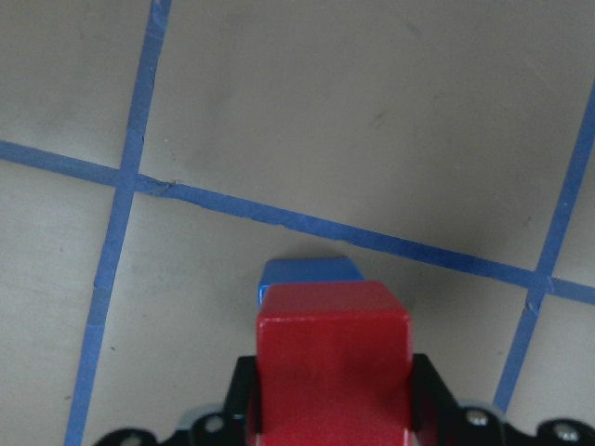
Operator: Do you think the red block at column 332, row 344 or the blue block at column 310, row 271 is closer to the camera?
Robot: red block
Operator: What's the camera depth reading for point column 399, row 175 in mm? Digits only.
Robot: 235
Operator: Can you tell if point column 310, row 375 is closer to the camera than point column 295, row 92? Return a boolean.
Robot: True
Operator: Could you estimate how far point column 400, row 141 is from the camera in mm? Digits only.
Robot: 233
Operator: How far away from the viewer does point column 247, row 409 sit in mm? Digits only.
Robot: 119
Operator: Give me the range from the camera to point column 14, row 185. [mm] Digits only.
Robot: 232
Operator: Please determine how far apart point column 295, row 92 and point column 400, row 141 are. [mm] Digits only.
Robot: 62
